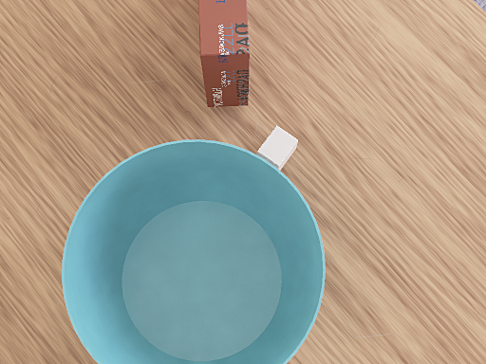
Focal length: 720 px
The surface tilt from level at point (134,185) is 80°.
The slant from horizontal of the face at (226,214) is 0°.
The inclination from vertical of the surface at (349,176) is 90°.
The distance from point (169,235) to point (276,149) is 113 mm.
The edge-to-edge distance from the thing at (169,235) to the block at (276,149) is 29 mm.
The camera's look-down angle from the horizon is 77°.
